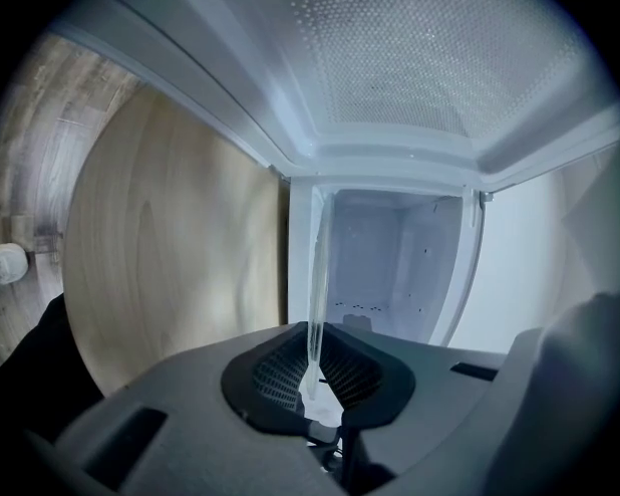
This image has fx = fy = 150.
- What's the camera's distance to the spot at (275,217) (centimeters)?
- 18.6 centimeters
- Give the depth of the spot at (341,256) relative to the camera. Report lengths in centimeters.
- 43.0 centimeters
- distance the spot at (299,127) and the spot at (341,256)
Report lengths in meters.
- 0.371 meters
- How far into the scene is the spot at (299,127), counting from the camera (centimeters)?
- 9.0 centimeters
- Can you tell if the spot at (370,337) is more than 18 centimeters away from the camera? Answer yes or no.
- No
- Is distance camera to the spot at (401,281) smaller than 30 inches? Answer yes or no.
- Yes
